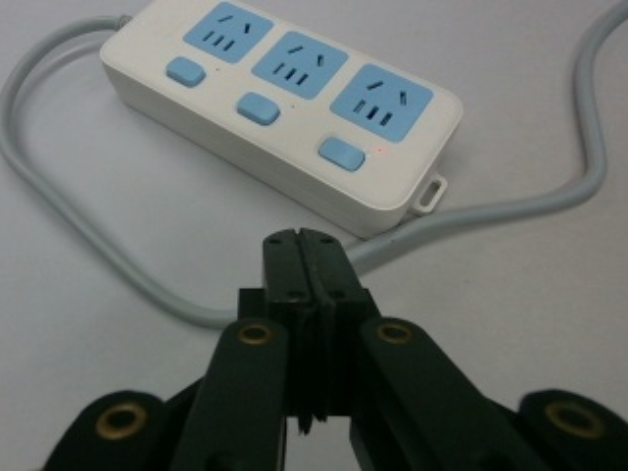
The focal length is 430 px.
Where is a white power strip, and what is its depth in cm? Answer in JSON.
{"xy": [336, 126], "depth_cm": 17.8}
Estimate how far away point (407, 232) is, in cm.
17.4
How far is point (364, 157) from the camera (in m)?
0.170
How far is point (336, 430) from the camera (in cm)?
15.0
